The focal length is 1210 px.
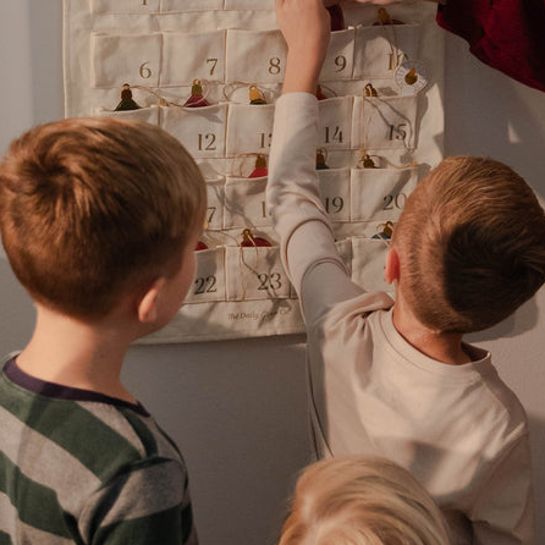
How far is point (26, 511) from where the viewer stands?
3.28 ft

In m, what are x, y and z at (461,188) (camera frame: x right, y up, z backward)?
(0.20, 0.09, -1.28)

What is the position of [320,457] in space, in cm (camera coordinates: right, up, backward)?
(6, -22, -147)

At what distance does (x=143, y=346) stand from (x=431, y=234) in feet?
1.43

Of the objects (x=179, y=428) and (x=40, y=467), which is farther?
(x=179, y=428)

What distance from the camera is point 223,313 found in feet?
4.99

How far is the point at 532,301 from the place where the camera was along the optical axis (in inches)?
65.0

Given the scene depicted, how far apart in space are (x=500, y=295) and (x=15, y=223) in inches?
20.5

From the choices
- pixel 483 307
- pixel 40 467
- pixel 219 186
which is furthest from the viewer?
pixel 219 186

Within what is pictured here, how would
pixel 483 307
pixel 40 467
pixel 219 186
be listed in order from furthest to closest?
pixel 219 186 → pixel 483 307 → pixel 40 467

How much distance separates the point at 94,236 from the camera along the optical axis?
3.26 feet

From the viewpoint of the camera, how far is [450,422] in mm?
1287

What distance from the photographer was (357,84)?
1.51m

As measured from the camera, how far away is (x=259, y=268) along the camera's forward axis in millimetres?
1520

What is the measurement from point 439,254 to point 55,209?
434 millimetres

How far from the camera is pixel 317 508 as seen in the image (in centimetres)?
105

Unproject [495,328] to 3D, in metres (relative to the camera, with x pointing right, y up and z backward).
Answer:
(0.30, -0.08, -1.64)

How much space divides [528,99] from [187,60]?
0.46 metres

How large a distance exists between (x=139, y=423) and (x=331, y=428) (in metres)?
0.44

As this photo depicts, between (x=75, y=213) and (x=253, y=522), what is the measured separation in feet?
2.42

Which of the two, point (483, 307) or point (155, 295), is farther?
point (483, 307)

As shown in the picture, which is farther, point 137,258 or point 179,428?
point 179,428

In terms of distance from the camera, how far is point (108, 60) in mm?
1428
